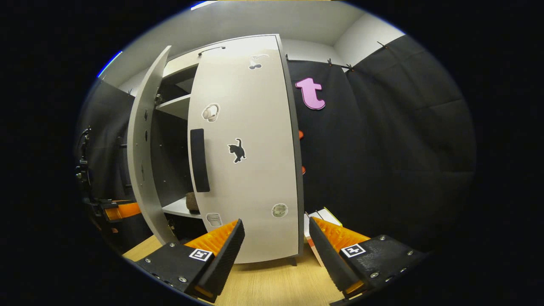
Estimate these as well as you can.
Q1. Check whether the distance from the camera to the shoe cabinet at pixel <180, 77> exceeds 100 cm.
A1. no

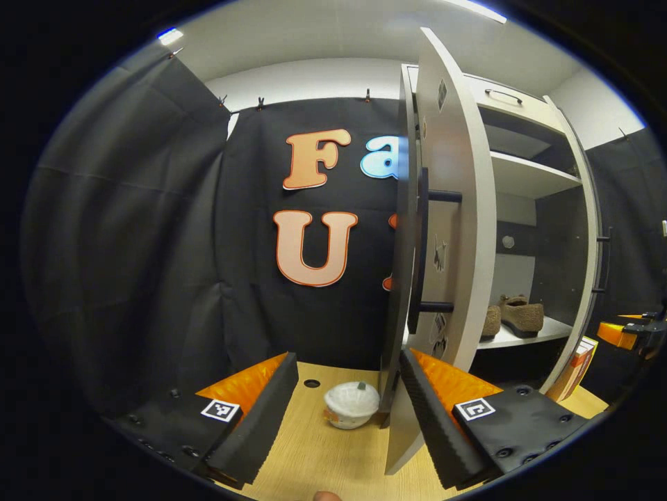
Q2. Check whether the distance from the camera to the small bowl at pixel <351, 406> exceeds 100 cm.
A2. no

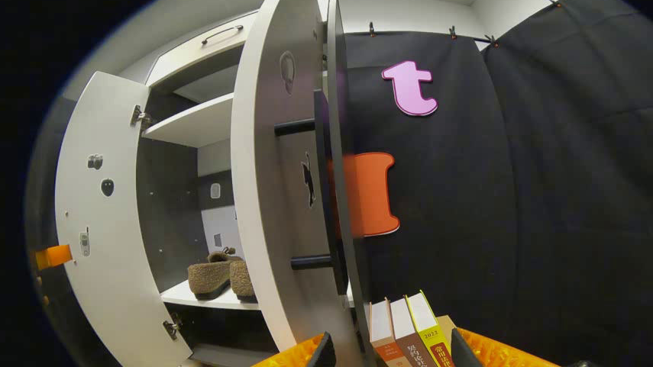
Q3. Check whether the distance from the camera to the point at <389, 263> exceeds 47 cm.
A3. yes

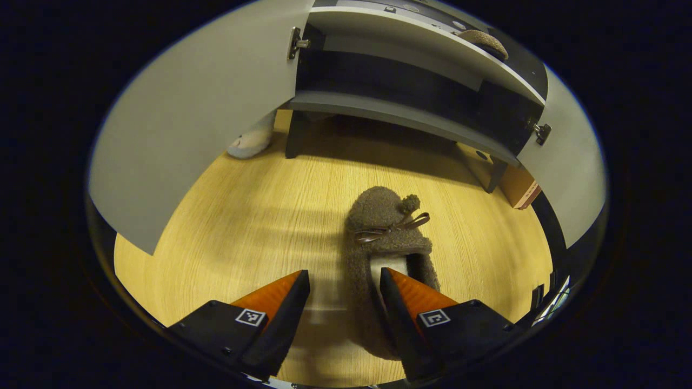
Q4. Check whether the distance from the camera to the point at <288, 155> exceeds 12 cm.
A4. yes

